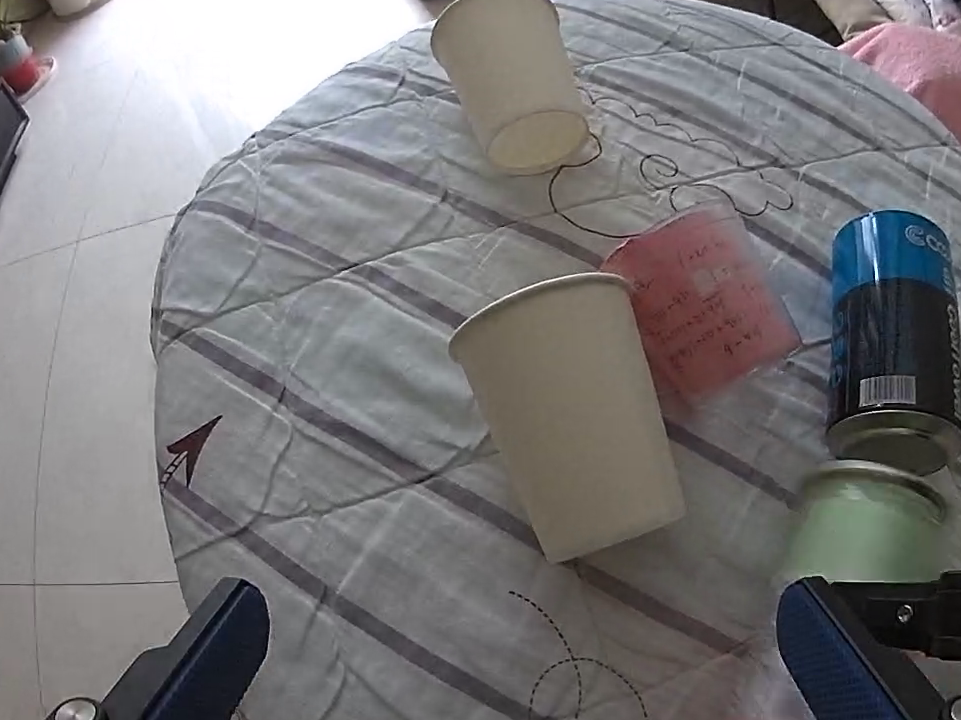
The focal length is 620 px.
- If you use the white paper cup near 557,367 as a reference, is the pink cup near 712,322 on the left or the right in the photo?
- Right.
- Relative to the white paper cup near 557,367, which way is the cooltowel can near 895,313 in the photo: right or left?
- Right.
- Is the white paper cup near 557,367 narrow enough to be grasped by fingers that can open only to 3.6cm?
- Nope.
